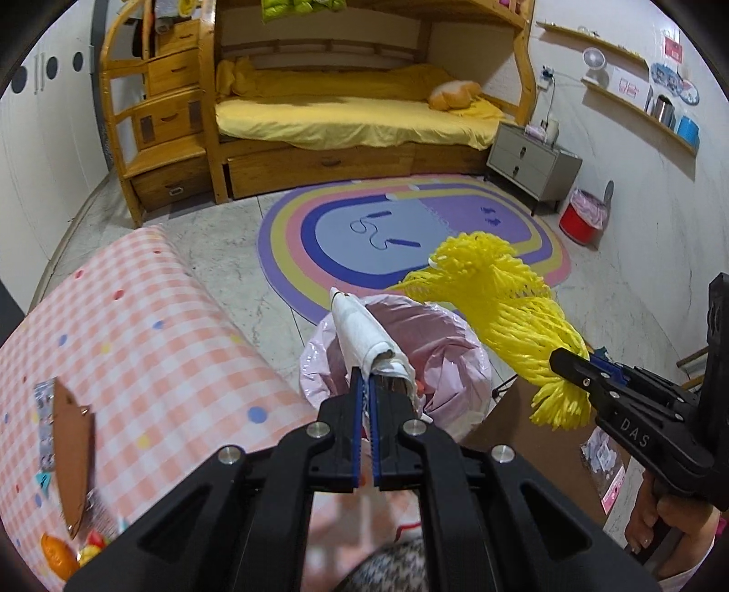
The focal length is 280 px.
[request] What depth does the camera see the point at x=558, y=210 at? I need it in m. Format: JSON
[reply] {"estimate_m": 1.481}
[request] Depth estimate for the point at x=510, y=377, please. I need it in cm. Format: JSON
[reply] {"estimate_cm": 70.1}
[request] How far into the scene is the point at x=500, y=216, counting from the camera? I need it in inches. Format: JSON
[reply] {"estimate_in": 50.5}
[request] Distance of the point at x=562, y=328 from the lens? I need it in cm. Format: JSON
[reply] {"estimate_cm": 16.9}
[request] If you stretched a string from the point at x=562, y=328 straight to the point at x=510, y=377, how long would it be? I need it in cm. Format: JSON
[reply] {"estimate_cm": 62.3}
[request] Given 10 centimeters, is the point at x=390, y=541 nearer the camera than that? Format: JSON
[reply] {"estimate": false}
